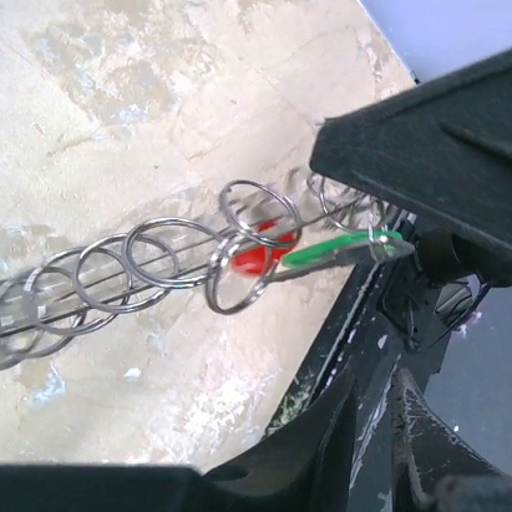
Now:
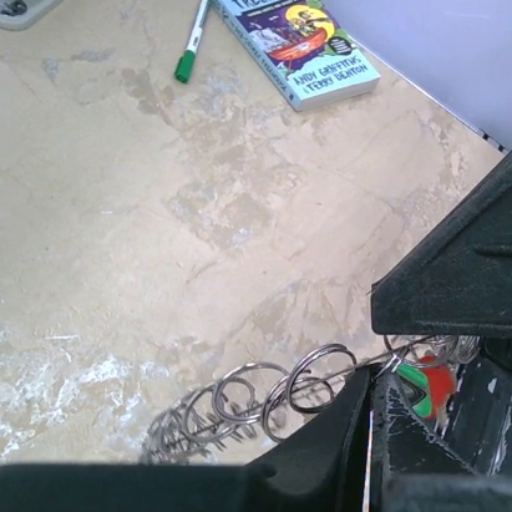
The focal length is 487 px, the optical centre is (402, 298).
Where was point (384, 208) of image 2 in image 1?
[305, 128]
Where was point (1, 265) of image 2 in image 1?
out of view
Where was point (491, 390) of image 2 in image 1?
[380, 346]
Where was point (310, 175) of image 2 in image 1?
[228, 64]
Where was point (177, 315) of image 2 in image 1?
[29, 195]
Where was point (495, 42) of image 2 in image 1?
out of view
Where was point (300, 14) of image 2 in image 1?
out of view
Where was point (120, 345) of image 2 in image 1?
out of view
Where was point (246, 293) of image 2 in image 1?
[128, 187]
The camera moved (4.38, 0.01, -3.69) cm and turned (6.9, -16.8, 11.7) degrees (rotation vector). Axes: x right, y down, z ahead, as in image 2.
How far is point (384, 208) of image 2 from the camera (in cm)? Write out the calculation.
Same point in image 1: (305, 128)
Lens distortion: small
Without the rotation = (305, 128) rotated by (-6.9, 16.8, -11.7) degrees = (424, 202)
Disparity in x = 424 − 384 = 40 px
Pixels from centre = 424 − 402 = 22 px
Depth = (focal length × move right − pixels from centre × move ahead) / disparity = (487 × 4.38 − 22 × (-3.69)) / 40 = (2133.06 − (-81.18)) / 40 = 2214.24 / 40 = 55.4 cm
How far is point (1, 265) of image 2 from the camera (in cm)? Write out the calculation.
Same point in image 1: out of view, so can't triangulate
Depth ≈ 35.4 cm
